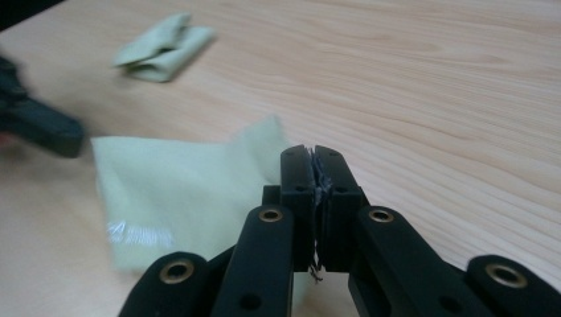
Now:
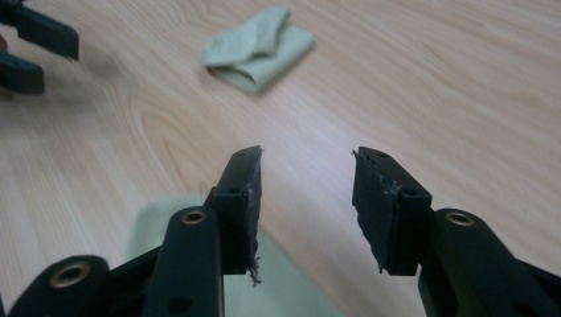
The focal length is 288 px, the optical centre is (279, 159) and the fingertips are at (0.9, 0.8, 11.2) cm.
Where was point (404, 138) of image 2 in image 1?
[289, 83]
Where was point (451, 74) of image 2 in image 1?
[324, 34]
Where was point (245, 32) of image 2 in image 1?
[148, 36]
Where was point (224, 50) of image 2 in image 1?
[130, 53]
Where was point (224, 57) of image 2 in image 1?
[130, 57]
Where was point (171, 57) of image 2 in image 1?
[88, 73]
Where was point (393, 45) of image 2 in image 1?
[278, 25]
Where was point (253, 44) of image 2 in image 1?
[156, 41]
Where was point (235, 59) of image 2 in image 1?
[141, 56]
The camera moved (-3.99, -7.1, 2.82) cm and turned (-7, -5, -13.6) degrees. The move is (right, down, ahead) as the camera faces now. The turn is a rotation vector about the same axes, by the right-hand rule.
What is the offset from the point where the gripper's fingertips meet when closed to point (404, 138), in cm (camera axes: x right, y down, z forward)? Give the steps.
Same point in image 1: (289, 83)
Lens distortion: small
Corrected for the turn = (289, 83) rotated by (7, 5, 13.6) degrees = (338, 51)
Parallax in y = 51 − 138 = -87 px
Pixels from centre = 51 − 159 = -108 px
Depth = (focal length × move down − pixels from centre × move ahead) ÷ parallax = (288 × (-7.1) − (-108) × 2.82) ÷ (-87) = (-2044.8 − (-304.56)) ÷ (-87) = -1740.24 ÷ (-87) = 20.0 cm
Right of the camera = (x − centre x) × depth ÷ focal length = (404 − 279) × 20.0 ÷ 288 = 8.7 cm
Down from the camera = (y − centre y) × depth ÷ focal length = (138 − 159) × 20.0 ÷ 288 = -1.5 cm
Offset = (right, down, depth) − fingertips = (8.7, -1.5, 20.0) − (0.9, 0.8, 11.2) = (7.8, -2.3, 8.8) cm
Between the fingers? no
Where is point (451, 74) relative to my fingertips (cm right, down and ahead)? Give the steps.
Same point in image 1: (324, 34)
Lens distortion: small
Corrected for the turn = (324, 34) rotated by (7, 5, 13.6) degrees = (389, 5)
Parallax in y = 5 − 74 = -69 px
Pixels from centre = 5 − 159 = -154 px
Depth = (focal length × move down − pixels from centre × move ahead) ÷ parallax = (288 × (-7.1) − (-154) × 2.82) ÷ (-69) = (-2044.8 − (-434.28)) ÷ (-69) = -1610.52 ÷ (-69) = 23.3 cm
Right of the camera ≈ 14.1 cm
Down from the camera ≈ -6.9 cm
Offset = (right, down, depth) − fingertips = (14.1, -6.9, 23.3) − (0.9, 0.8, 11.2) = (13.2, -7.7, 12.1) cm
Between the fingers? no
